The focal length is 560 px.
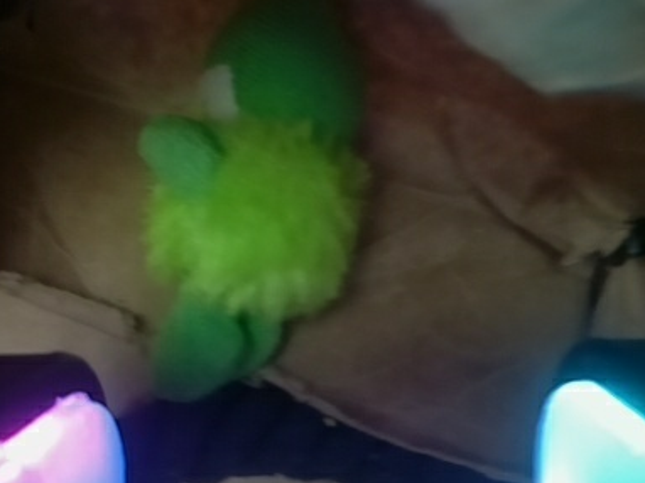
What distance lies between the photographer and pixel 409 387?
4.41 inches

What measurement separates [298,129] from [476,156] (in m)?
0.047

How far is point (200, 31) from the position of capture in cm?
11.5

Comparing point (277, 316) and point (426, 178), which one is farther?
point (426, 178)

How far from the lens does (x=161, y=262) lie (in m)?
0.095

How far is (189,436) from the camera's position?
0.325ft

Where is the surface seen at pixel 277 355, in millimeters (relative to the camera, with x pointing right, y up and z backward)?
(-9, -22, -110)

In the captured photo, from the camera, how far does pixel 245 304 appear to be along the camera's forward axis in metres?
0.093

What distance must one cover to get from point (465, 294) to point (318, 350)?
0.034m

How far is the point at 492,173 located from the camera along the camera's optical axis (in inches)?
4.82

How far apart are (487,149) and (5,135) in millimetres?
103

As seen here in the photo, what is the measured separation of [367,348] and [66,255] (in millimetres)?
63

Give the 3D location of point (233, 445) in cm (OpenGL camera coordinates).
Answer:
(-1.6, -3.6, -10.0)

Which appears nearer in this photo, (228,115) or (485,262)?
(228,115)

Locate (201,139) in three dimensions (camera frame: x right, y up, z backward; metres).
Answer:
(-0.020, 0.017, -0.091)

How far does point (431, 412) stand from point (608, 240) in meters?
0.052

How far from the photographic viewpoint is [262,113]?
0.095 metres

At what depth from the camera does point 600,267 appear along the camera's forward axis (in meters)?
0.122

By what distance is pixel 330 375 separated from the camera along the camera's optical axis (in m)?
0.111

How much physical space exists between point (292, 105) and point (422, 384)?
0.197 feet
